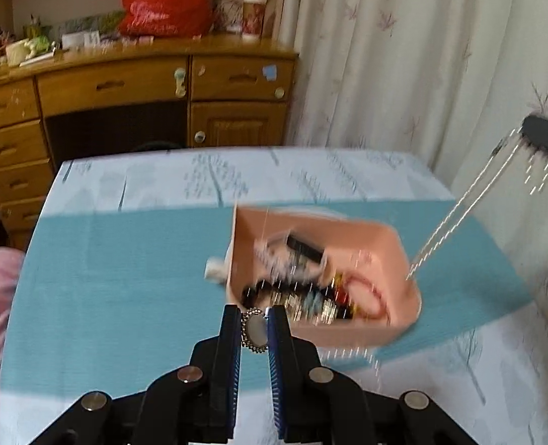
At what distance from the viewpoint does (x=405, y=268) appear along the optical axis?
28.9 centimetres

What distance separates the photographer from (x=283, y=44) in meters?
0.999

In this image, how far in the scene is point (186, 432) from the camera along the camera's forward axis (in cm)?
6.1

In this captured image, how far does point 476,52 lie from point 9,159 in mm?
1346

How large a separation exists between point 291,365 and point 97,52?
103.6 cm

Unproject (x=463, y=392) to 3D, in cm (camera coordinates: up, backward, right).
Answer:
(-16.5, -23.3, 19.5)

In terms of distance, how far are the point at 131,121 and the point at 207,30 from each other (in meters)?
0.454

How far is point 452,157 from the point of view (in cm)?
54.3

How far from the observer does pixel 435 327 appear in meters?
0.289

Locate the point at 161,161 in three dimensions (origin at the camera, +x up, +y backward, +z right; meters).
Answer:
(0.092, -0.435, -0.166)

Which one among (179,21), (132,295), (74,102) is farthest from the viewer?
(179,21)

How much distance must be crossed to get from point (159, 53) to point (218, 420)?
948 mm

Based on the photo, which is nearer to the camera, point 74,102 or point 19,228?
point 74,102

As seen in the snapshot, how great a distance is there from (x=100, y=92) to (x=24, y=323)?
808 mm

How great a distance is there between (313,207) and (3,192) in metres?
1.152

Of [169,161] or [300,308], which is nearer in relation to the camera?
[300,308]

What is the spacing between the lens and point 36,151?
80.5cm

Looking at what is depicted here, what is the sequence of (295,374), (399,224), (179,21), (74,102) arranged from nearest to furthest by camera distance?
(295,374), (399,224), (74,102), (179,21)

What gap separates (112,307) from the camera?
9.87 inches

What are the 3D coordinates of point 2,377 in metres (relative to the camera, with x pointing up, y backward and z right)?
(-0.136, -0.167, -0.238)

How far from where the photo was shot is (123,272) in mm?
283

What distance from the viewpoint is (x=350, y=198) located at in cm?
43.6

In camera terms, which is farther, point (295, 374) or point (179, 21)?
point (179, 21)
